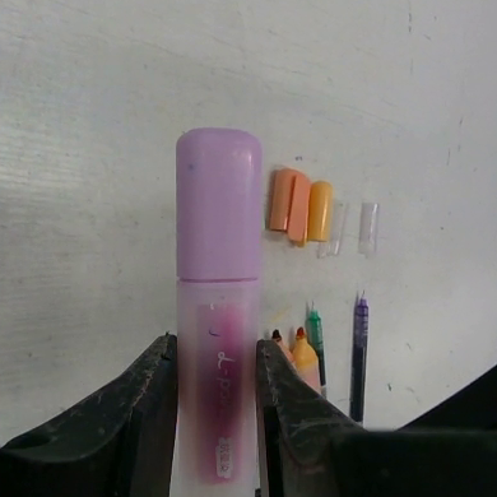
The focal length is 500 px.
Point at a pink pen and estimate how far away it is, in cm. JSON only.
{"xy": [217, 423], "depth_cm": 14.3}
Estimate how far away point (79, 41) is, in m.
0.23
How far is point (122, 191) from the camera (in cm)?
25.3
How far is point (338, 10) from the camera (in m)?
0.35
